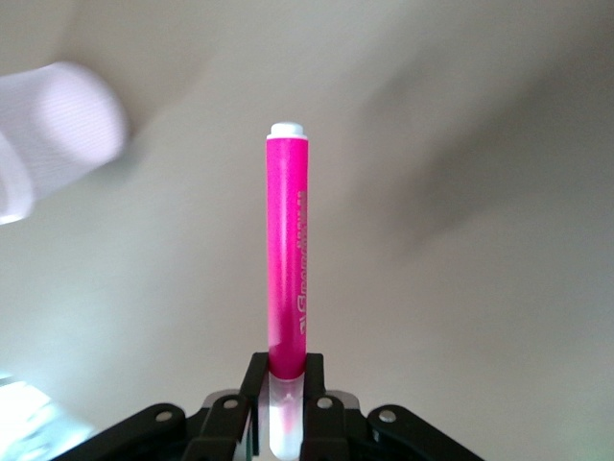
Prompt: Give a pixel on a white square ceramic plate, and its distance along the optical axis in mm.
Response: I can't answer that: there isn't a white square ceramic plate in the photo.

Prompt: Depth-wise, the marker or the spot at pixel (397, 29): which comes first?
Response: the marker

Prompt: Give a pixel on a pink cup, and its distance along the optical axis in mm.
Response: No pink cup in view, so I can't say.

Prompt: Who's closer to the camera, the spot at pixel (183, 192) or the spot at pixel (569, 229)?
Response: the spot at pixel (569, 229)

